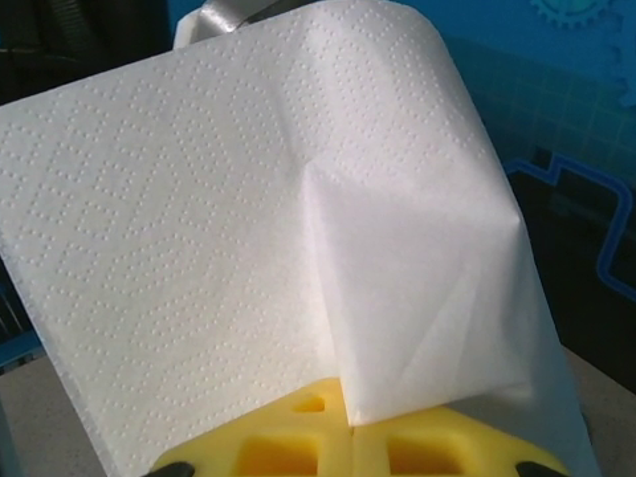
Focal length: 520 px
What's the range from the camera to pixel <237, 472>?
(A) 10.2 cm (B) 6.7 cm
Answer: (B)
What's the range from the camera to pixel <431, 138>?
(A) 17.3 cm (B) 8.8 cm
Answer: (B)
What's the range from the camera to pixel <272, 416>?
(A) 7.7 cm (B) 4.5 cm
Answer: (A)
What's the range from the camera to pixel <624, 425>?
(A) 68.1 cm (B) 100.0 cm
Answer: (A)
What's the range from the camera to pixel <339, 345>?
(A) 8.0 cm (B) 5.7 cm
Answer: (A)
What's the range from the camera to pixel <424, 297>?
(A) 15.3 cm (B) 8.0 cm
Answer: (B)
